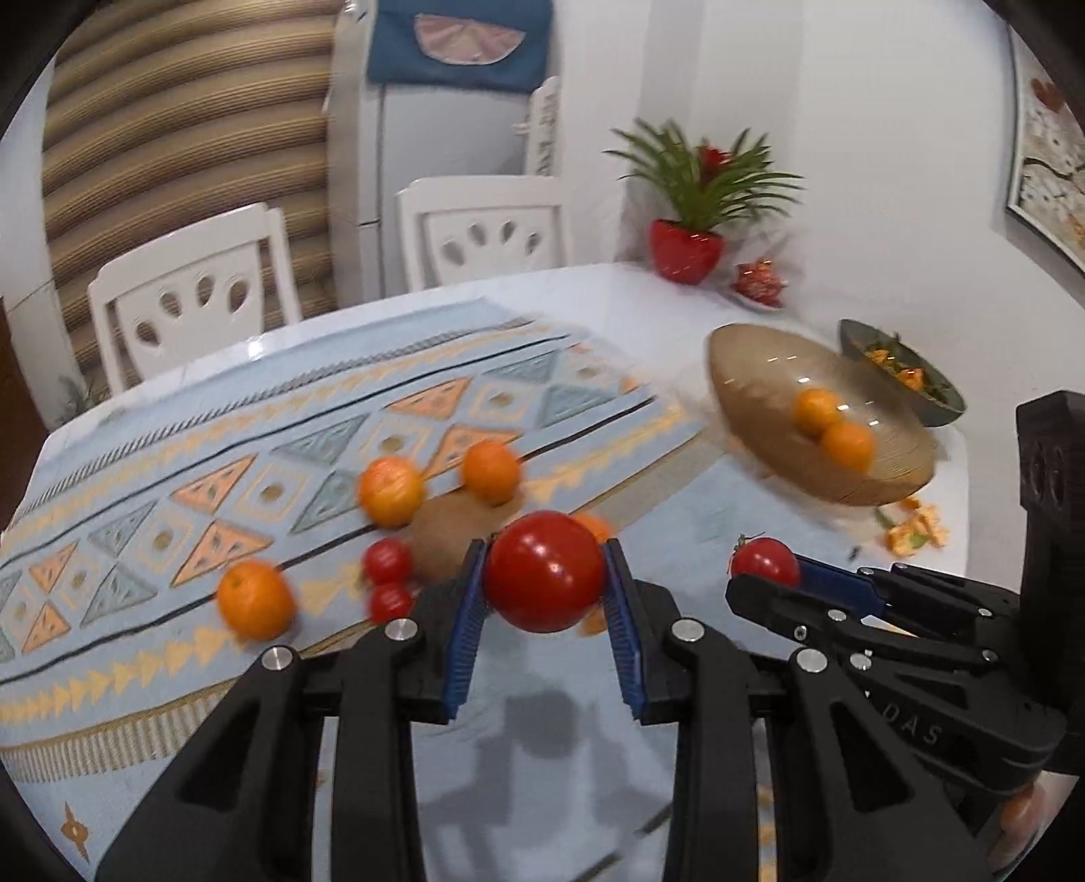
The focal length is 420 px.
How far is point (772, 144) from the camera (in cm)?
58.7
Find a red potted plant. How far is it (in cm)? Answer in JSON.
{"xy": [685, 247], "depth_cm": 69.0}
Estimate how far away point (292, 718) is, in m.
0.053
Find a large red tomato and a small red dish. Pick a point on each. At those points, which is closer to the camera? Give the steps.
Large red tomato: pixel (544, 577), depth ≈ 10.0 cm
Small red dish: pixel (759, 281), depth ≈ 66.5 cm
Comparison: 10.0 < 66.5
Closer: large red tomato
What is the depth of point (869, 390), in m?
0.388
